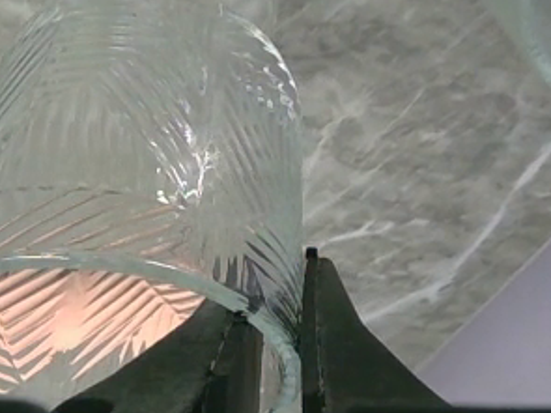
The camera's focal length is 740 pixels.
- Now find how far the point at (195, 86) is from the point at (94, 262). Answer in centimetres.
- I get 4.2 cm.
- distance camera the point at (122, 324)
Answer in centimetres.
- The point at (122, 324) sits about 15.5 cm away.
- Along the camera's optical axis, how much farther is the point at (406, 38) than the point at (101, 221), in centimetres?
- Close to 13.7 cm.
